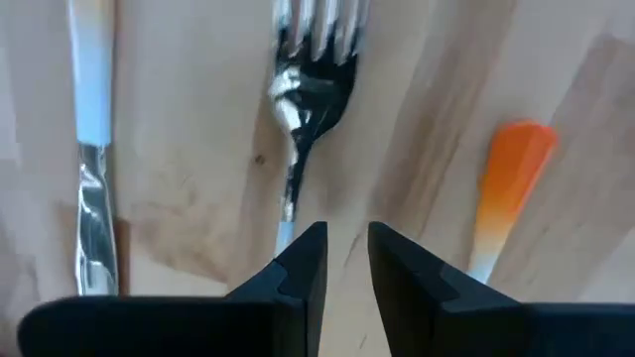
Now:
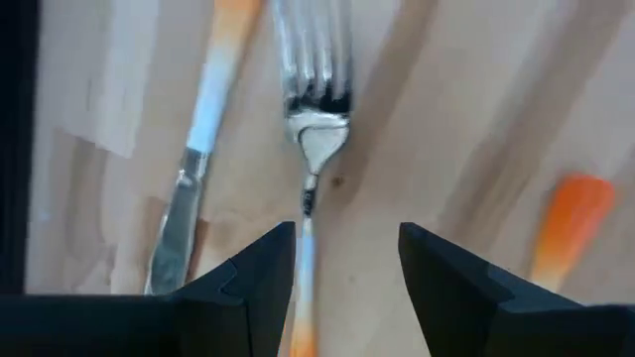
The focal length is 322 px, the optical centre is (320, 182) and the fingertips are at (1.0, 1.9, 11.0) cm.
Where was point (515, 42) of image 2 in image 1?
out of view
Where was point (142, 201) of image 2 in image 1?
[48, 209]
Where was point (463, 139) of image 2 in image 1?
[388, 95]
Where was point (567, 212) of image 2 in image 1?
[507, 166]
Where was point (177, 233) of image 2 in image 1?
[96, 238]
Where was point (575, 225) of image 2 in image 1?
[517, 179]
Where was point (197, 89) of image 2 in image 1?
[72, 74]
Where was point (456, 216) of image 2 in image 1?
[394, 182]
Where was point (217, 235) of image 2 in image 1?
[142, 235]
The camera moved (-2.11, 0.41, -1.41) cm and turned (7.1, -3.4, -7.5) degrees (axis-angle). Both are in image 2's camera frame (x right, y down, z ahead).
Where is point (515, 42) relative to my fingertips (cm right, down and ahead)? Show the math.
Match in image 1: out of view, so can't triangulate
Depth ≈ 10.2 cm
Right of the camera = (x - centre x) × depth / focal length = (515 - 320) × 10.2 / 322 = 6.2 cm
Down from the camera = (y - centre y) × depth / focal length = (42 - 182) × 10.2 / 322 = -4.4 cm
Offset = (right, down, depth) - fingertips = (6.2, -4.4, 10.2) - (1.0, 1.9, 11.0) = (5.2, -6.3, -0.8) cm
Is that point where the fingertips would close? no
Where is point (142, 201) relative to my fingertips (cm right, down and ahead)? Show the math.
Match in image 1: (48, 209)
Lens distortion: small
Without the rotation = (48, 209) rotated by (-7.1, 3.4, 7.5) degrees = (73, 214)
Shift in x = 73 - 142 = -69 px
Pixels from centre = 73 - 320 = -247 px
Depth = (focal length × move right - pixels from centre × move ahead) / shift = (322 × (-2.11) - (-247) × (-1.41)) / (-69) = (-679.42 - 348.27) / (-69) = -1027.69 / (-69) = 14.9 cm
Right of the camera = (x - centre x) × depth / focal length = (142 - 320) × 14.9 / 322 = -8.2 cm
Down from the camera = (y - centre y) × depth / focal length = (201 - 182) × 14.9 / 322 = 0.9 cm
Offset = (right, down, depth) - fingertips = (-8.2, 0.9, 14.9) - (1.0, 1.9, 11.0) = (-9.2, -1.0, 3.9) cm
Is that point where the fingertips would close? no
